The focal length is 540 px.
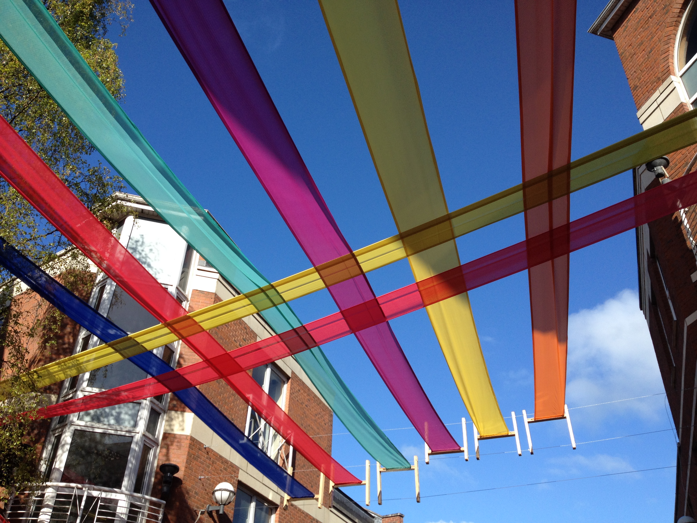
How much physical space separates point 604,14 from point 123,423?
33.9 feet

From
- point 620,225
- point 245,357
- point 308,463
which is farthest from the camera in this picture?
point 308,463

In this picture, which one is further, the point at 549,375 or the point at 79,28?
the point at 79,28

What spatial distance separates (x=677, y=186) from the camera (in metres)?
4.07

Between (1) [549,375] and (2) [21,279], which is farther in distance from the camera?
(1) [549,375]

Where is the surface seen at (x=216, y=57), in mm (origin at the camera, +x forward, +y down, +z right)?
(3283, -1246, -806)

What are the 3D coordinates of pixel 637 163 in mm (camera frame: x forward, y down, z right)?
(3768, -685, 2032)

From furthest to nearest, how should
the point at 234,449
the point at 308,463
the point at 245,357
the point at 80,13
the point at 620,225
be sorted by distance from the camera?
1. the point at 308,463
2. the point at 80,13
3. the point at 234,449
4. the point at 245,357
5. the point at 620,225

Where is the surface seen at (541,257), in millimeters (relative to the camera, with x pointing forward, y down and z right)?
(4461, -33, 1606)

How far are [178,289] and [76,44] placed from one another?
162 inches

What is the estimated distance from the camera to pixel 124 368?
26.3 feet

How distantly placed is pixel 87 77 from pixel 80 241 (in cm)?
133

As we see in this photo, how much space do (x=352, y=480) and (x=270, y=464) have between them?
125 centimetres

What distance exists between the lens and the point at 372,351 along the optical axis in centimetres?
534

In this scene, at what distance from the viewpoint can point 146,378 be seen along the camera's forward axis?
19.6ft

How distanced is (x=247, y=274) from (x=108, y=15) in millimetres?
6468

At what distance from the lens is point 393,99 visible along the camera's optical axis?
11.1 feet

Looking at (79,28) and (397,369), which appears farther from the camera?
(79,28)

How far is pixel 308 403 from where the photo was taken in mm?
12039

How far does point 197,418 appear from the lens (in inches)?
330

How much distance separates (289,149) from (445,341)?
264cm

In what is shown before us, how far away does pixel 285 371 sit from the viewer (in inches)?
447

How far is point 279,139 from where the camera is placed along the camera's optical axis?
3615 mm
